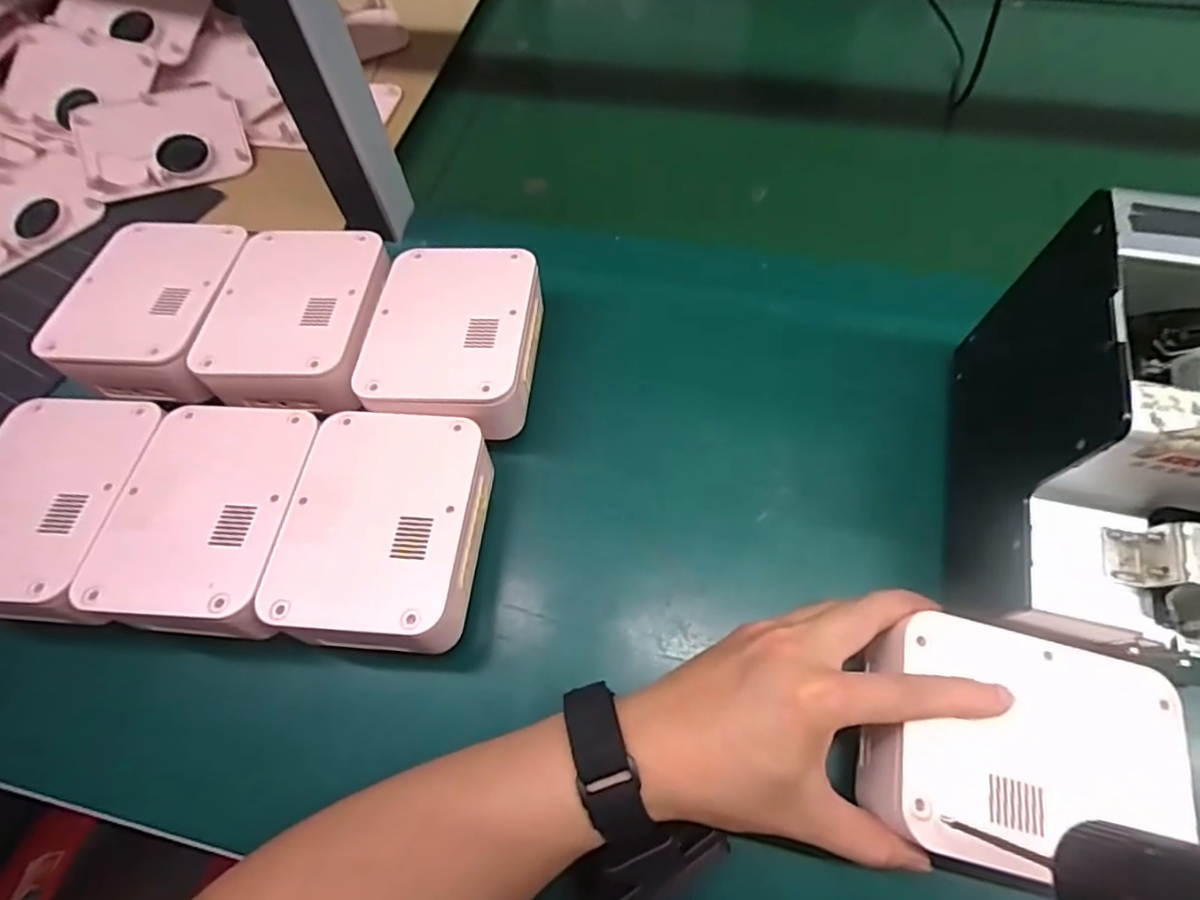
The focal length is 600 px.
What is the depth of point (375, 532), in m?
0.318
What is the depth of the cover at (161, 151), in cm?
49.9
